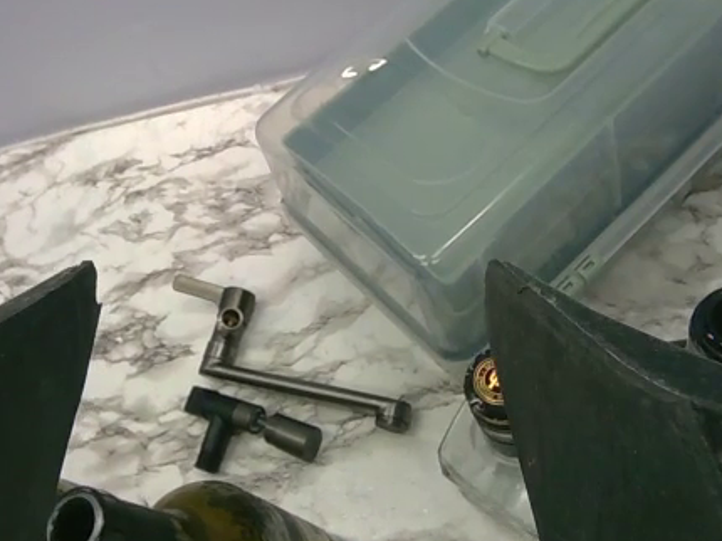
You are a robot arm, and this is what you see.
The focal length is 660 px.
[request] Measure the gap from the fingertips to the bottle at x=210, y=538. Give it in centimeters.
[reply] approximately 22.5 cm
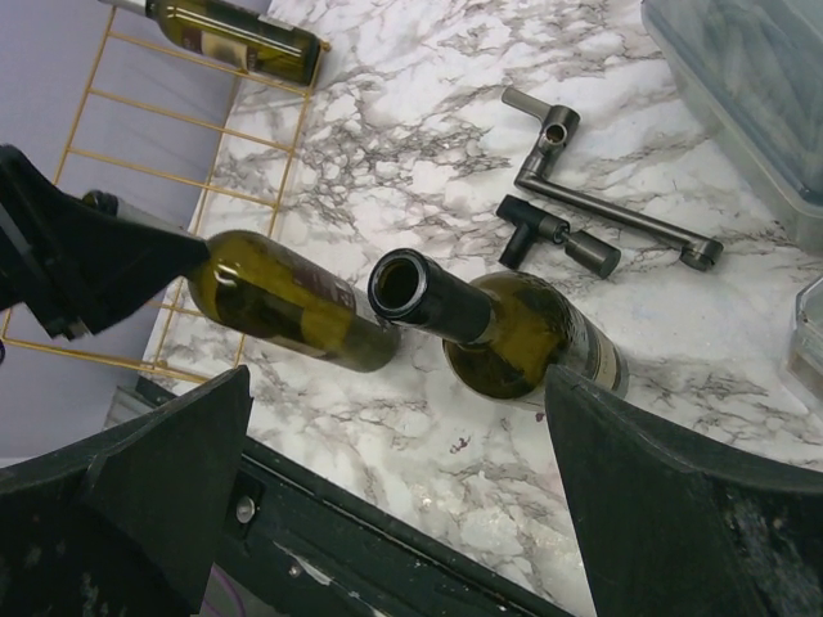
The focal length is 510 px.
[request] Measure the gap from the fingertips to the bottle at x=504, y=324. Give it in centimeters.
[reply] approximately 11.0 cm
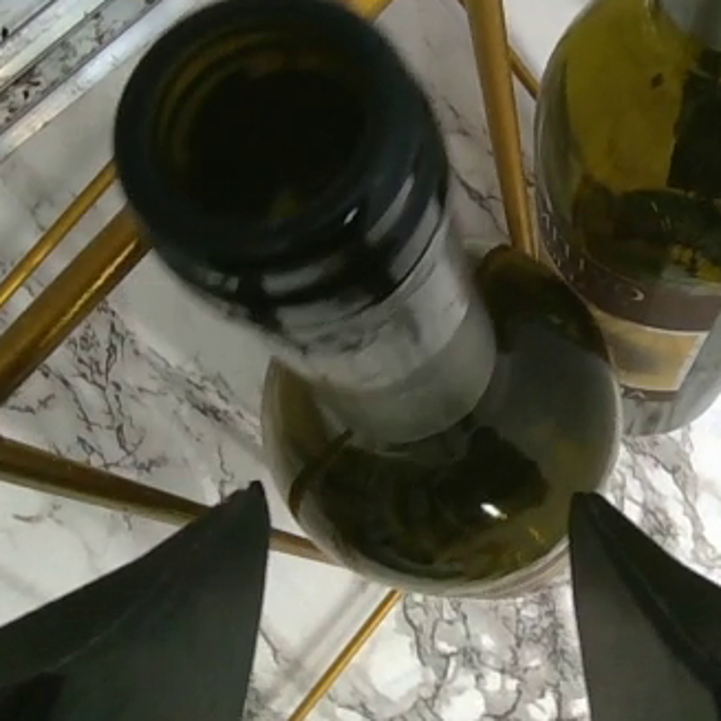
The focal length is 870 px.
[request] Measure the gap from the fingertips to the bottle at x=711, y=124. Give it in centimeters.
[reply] approximately 8.9 cm
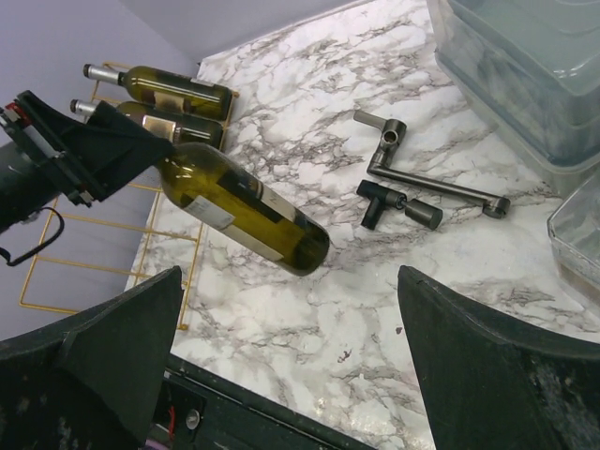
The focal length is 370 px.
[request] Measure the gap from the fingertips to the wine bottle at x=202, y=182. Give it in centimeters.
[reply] approximately 24.4 cm
